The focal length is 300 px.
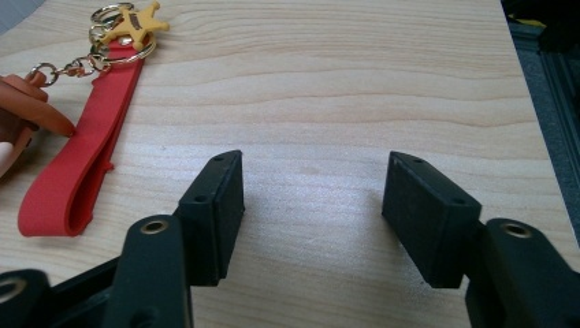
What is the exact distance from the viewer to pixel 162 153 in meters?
0.121

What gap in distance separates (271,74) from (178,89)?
0.143ft

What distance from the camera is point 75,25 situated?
0.160 m

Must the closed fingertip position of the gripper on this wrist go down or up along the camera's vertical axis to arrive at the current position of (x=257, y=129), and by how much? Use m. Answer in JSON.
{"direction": "up", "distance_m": 0.021}

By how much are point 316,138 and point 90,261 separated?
0.305 feet

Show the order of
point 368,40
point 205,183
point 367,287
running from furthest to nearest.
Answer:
point 368,40, point 367,287, point 205,183

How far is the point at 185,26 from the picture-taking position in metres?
0.158

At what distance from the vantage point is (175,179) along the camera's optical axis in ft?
0.377

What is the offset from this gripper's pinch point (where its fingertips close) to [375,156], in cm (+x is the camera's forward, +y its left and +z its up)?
(0.6, -2.6, 0.9)

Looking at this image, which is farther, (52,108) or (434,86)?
(434,86)

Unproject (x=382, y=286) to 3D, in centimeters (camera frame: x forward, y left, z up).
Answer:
(9.6, -3.0, -4.0)

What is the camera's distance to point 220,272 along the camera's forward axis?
7.3 cm

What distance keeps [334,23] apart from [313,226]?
11.1cm

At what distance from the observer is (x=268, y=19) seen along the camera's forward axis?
6.27 inches

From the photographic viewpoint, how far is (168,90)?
13.7 centimetres

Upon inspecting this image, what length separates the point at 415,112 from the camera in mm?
129

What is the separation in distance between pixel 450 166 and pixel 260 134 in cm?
7.7

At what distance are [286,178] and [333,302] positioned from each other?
0.046 metres

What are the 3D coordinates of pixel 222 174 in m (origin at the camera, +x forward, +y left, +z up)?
(0.079, 0.018, -0.003)

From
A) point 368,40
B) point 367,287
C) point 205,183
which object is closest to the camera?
point 205,183

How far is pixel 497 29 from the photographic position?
0.153 meters

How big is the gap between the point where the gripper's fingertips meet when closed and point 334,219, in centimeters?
1.6

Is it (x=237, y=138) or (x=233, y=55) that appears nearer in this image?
(x=237, y=138)

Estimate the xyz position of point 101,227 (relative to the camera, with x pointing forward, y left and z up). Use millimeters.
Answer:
(106, 67, -23)

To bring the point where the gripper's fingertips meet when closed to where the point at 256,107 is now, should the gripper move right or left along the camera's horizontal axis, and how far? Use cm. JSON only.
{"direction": "left", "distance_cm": 2.3}

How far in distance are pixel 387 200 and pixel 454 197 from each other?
3.2 cm

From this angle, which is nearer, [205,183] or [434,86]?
[205,183]
